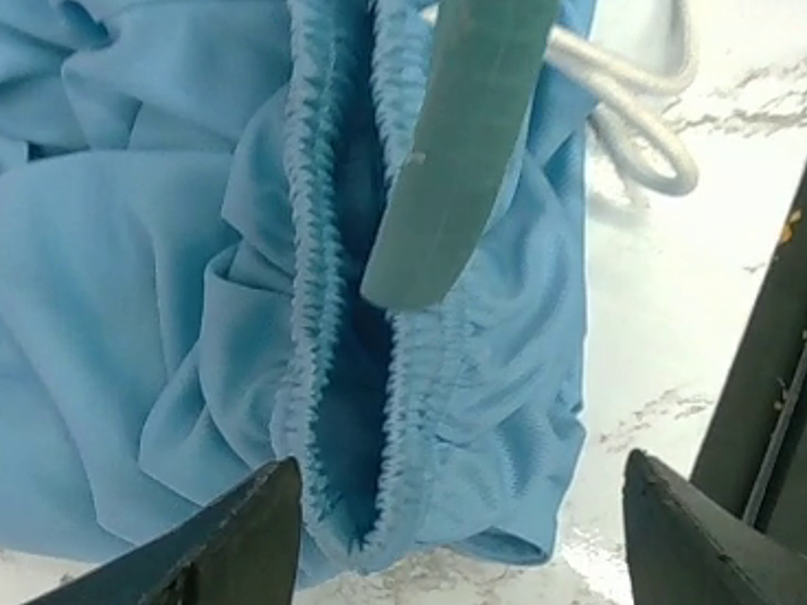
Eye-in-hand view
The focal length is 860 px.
Input: Side offset from my fingertips to the white drawstring @ (612, 77)? Roughly is fine.
Output: 42 millimetres right.
Input: How far in the gripper's pointing direction does the white drawstring @ (612, 77) lie beyond the fingertips? Roughly is fine.
Output: Roughly 135 millimetres ahead of the tips.
